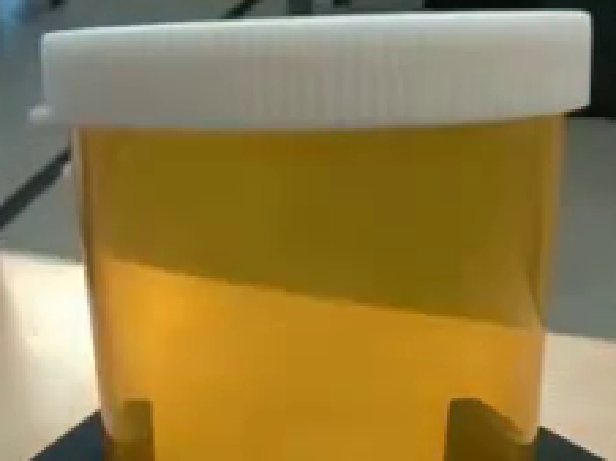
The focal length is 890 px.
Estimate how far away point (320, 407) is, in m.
0.07
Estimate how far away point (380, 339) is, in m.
0.07
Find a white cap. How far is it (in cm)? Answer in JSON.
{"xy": [396, 69], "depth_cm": 5.6}
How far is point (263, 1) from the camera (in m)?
3.38
